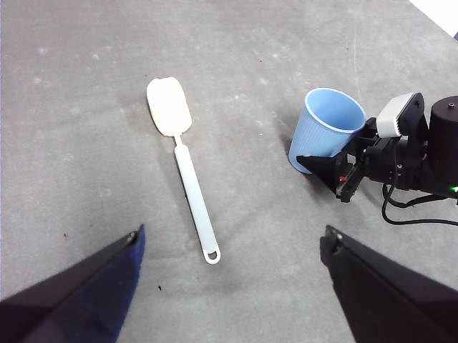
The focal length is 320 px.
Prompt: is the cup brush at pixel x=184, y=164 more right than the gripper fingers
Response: No.

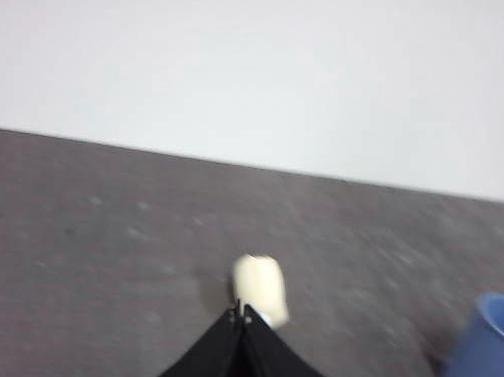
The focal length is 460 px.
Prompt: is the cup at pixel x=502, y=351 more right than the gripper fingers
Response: Yes.

